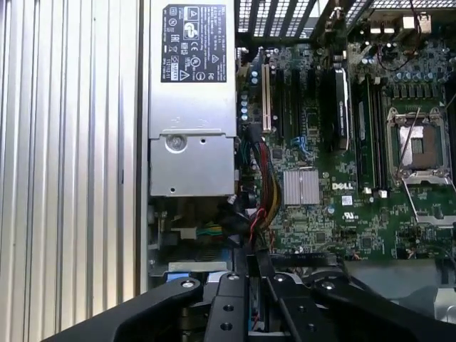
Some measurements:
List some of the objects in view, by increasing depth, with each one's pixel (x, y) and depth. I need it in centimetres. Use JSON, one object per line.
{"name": "multicolored cable bundle", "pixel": [210, 229], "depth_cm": 28.6}
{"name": "multicolored cable bundle", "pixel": [270, 203], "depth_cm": 28.7}
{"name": "corrugated metal panel", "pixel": [301, 187], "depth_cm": 34.9}
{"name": "green motherboard", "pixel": [362, 211], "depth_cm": 35.4}
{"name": "silver CPU socket", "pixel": [417, 150], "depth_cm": 36.0}
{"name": "corrugated metal panel", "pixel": [68, 68], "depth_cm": 38.6}

